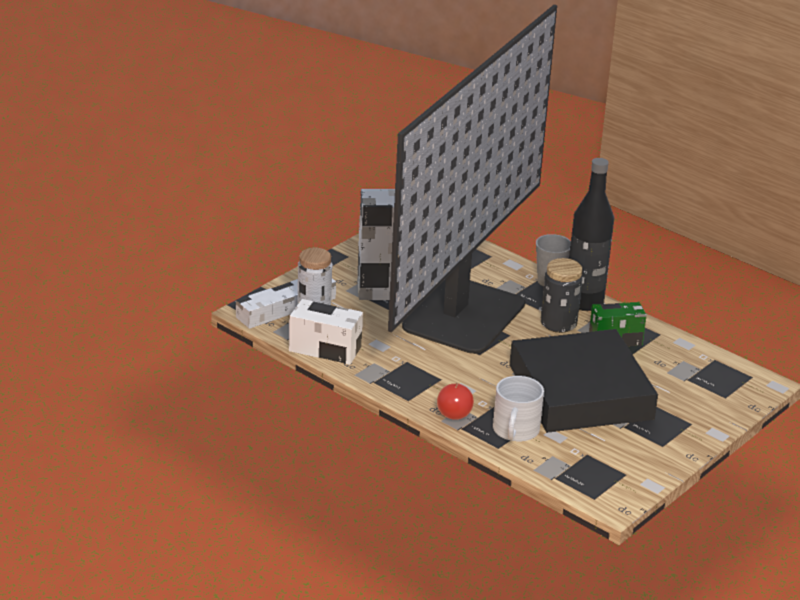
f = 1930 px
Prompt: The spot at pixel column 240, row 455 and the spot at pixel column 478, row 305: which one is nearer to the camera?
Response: the spot at pixel column 478, row 305

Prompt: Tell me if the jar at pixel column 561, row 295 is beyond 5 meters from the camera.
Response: no

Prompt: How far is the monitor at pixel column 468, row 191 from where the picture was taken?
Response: around 3.44 meters

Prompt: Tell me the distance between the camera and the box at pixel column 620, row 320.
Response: around 3.52 meters

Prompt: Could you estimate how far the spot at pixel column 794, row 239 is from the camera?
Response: around 5.45 meters

